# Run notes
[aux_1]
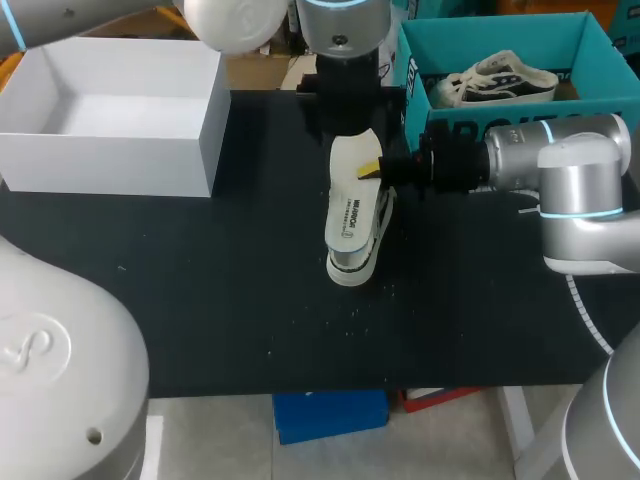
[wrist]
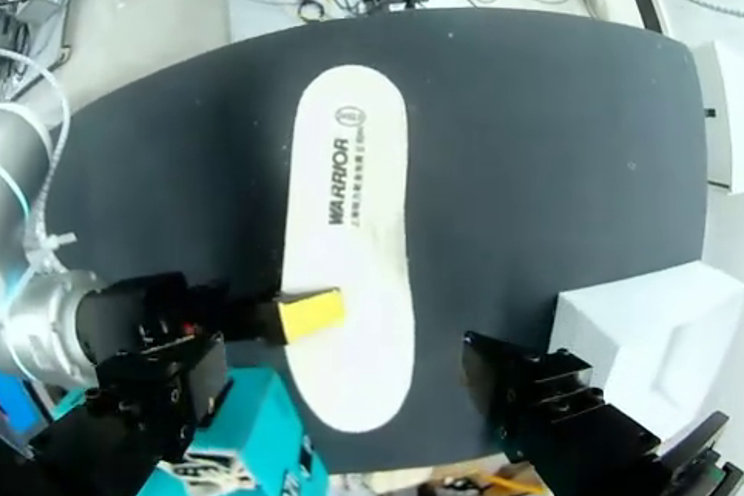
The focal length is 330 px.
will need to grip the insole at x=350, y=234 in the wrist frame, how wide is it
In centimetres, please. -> It's about 7.1 cm across.
